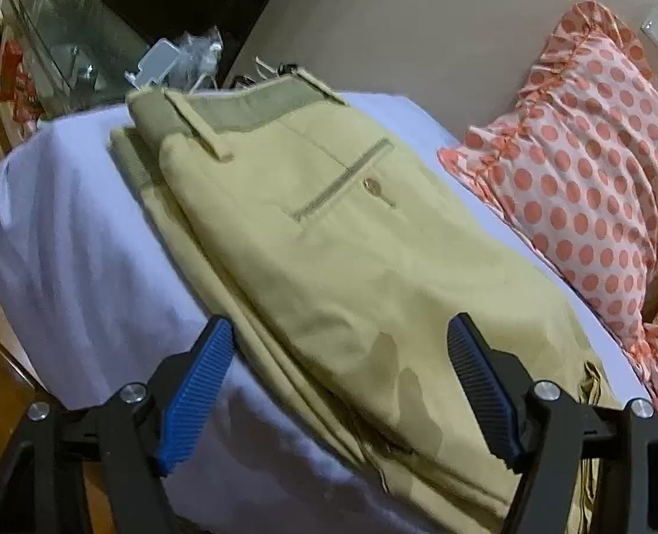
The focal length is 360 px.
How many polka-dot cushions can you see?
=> There is one polka-dot cushion.
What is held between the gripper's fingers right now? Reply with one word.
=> Nothing
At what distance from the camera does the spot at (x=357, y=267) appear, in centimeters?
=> 15.5 centimeters
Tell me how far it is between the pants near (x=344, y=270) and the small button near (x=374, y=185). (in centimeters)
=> 7.9 centimeters
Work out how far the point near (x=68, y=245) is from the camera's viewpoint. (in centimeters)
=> 13.1 centimeters
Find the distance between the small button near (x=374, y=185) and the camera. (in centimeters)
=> 20.7 centimeters
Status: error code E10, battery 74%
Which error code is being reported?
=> The reported error code is E10.
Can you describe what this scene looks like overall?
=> A folded pair of yellowish-green pants lies on a surface covered with a pale lavender-white cloth. A ruffled cushion with orange polka dots sits at the right, and some small items are gathered near the wall at the top left. Two black gripper fingers with blue pads reach in from the bottom of the view.
